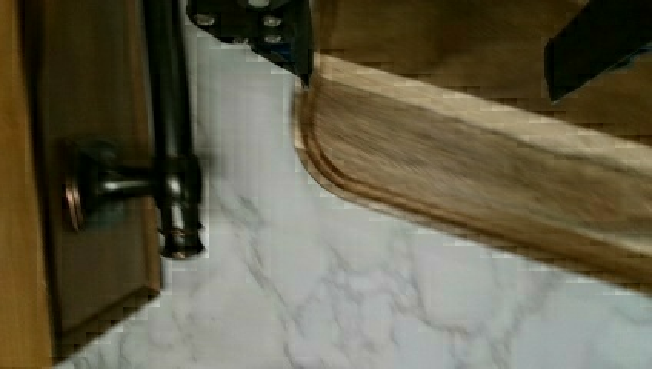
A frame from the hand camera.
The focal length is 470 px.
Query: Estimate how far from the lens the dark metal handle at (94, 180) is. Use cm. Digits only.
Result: 25.4
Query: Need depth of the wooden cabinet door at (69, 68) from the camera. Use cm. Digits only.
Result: 25.4
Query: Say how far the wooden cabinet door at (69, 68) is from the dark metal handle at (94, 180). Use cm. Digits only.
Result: 6.1
